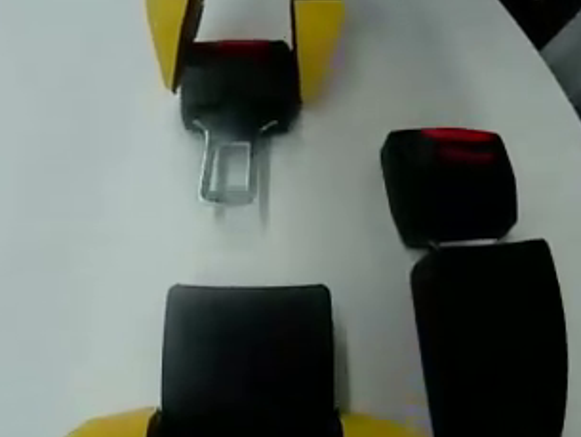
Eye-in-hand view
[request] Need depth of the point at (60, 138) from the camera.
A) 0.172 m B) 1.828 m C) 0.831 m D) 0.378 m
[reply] A) 0.172 m
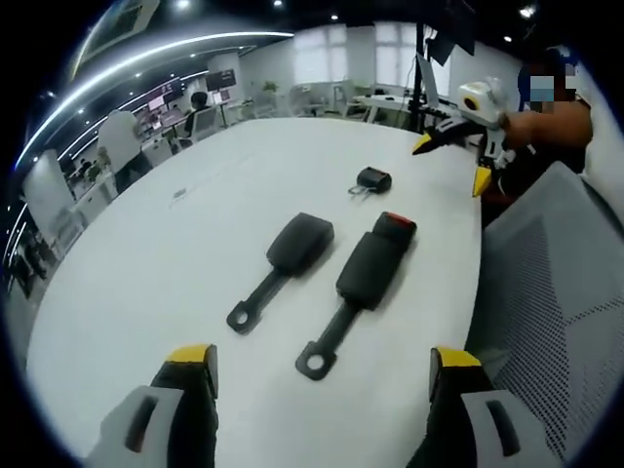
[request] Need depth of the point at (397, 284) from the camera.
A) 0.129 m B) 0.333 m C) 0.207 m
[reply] C) 0.207 m
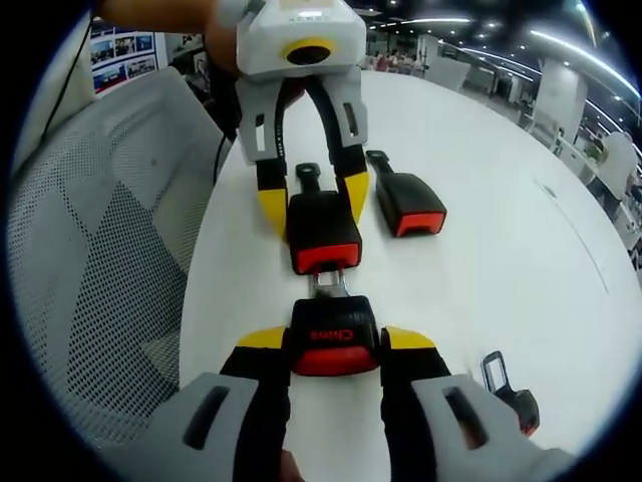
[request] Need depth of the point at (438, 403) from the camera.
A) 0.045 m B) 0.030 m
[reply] A) 0.045 m
